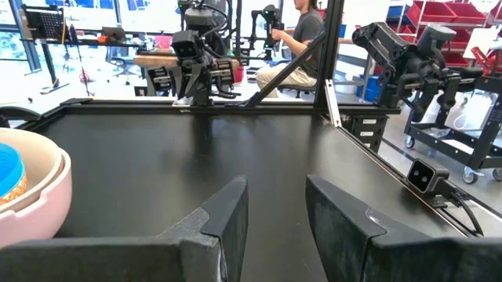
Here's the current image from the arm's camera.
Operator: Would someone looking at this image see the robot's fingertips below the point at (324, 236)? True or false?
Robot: false
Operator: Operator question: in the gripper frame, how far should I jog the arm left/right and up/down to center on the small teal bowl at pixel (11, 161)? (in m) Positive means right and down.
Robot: -0.267, 0.053
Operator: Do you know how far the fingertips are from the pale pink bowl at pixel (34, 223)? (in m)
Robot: 0.246
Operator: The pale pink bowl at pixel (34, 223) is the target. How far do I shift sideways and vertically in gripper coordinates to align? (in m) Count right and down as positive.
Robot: -0.209, 0.091
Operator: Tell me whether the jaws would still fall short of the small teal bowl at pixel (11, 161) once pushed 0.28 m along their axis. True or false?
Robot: false
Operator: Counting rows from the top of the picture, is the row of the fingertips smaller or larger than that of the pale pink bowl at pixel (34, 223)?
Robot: smaller
